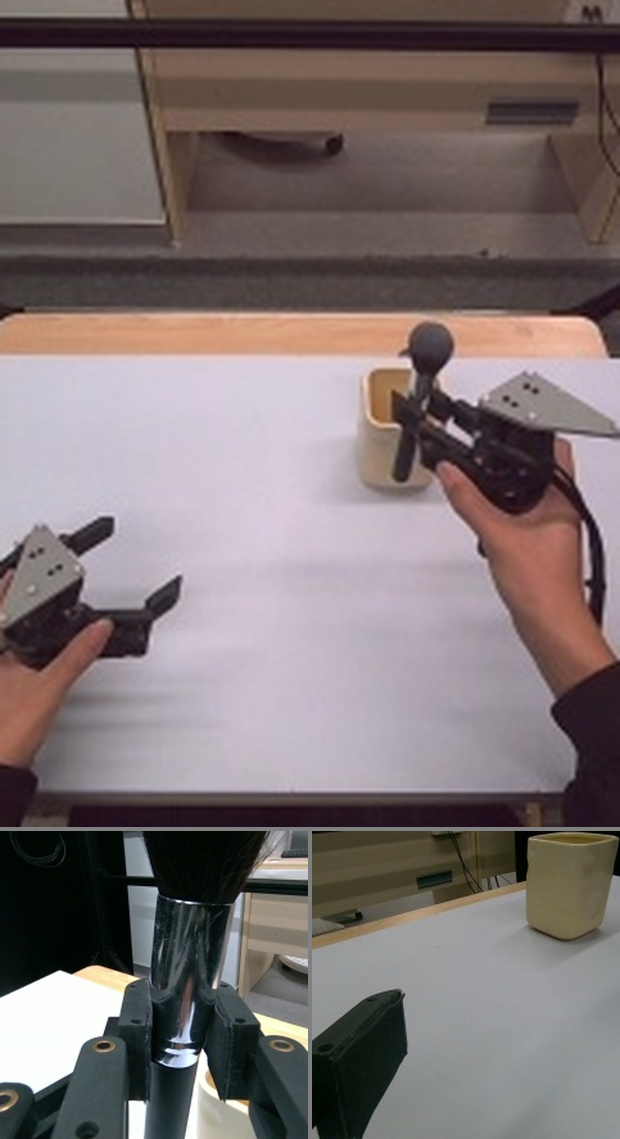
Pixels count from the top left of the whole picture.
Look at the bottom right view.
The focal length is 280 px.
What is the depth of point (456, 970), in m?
0.29
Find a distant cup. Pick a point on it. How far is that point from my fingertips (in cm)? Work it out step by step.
Where the fingertips would meet: at (521, 1003), depth: about 11.4 cm
Distant cup: at (572, 883), depth: about 29.6 cm
Ahead = object depth - fingertip depth = 29.6 - 11.4 = 18.2 cm
Right of the fingertips: about 7.0 cm
Down from the fingertips: about -11.6 cm
Total distance = sqrt(ahead^2 + right^2 + down^2) = sqrt(18.2^2 + 7.0^2 + (-11.6)^2) = 22.7 cm
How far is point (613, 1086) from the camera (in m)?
0.18
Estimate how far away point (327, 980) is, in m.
0.28
